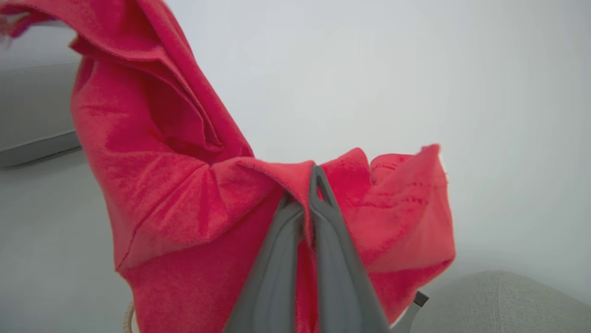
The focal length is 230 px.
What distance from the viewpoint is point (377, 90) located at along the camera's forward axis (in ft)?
1.531

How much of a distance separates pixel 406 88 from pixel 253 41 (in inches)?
15.21

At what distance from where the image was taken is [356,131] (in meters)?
0.523

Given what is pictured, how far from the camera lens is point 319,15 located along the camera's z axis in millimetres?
489

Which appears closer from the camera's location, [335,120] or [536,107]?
[536,107]

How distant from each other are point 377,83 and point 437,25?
131 millimetres

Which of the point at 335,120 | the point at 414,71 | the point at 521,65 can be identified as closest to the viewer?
the point at 521,65

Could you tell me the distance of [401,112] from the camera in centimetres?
45.1

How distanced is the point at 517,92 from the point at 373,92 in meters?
0.232

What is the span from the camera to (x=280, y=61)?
558mm

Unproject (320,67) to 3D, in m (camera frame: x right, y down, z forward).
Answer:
(0.060, -0.270, 0.525)

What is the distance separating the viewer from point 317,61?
0.524 meters

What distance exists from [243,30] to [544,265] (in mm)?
802

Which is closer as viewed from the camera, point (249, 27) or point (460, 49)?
point (460, 49)

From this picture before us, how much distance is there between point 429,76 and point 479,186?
219mm

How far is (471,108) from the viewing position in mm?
376

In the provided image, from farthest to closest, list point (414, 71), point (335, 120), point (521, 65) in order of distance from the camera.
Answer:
point (335, 120)
point (414, 71)
point (521, 65)

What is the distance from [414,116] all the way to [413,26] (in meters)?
0.153

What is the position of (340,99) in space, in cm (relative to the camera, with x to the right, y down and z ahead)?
(10.6, -19.4, 51.8)

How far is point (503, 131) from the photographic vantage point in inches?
14.15

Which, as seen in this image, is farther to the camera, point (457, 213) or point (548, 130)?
point (457, 213)

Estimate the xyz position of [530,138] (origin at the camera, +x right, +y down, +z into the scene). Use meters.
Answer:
(0.369, -0.071, 0.340)

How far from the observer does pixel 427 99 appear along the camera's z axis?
41.4 cm
